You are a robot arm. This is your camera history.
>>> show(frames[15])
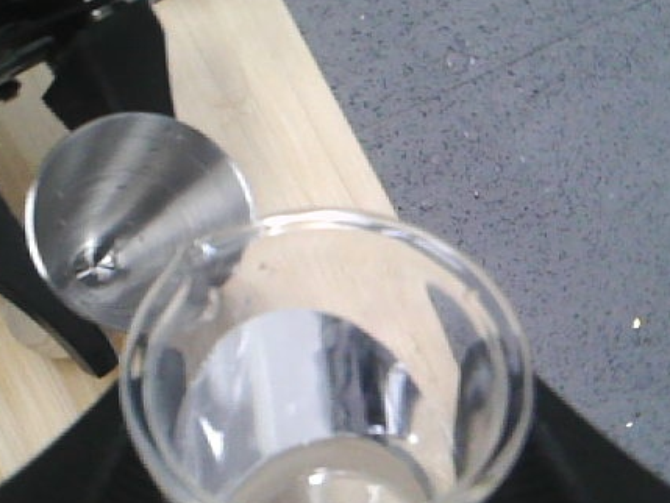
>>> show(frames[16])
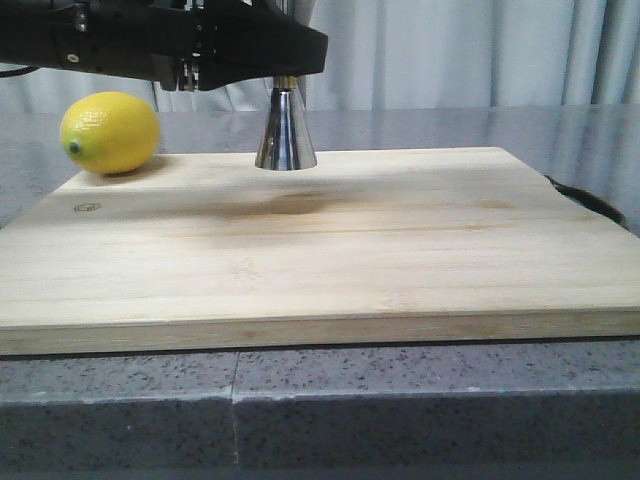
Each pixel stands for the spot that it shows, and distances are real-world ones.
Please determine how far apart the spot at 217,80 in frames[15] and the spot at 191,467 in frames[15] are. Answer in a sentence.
The Euclidean distance from the spot at 217,80 in frames[15] to the spot at 191,467 in frames[15] measures 23.5 cm.

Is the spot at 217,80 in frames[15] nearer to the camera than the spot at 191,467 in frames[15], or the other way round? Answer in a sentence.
Between the spot at 191,467 in frames[15] and the spot at 217,80 in frames[15], the one more in the foreground is the spot at 191,467 in frames[15].

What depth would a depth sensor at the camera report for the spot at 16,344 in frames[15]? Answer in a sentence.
Measured from the camera, the spot at 16,344 in frames[15] is 27.5 cm away.

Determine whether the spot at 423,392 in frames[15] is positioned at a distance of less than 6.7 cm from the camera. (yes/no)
No

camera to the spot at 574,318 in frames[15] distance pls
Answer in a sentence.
The camera's distance to the spot at 574,318 in frames[15] comes out to 39.5 cm.

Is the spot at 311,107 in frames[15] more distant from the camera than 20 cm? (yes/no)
Yes

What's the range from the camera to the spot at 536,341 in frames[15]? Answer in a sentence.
The spot at 536,341 in frames[15] has a depth from the camera of 38.3 cm.

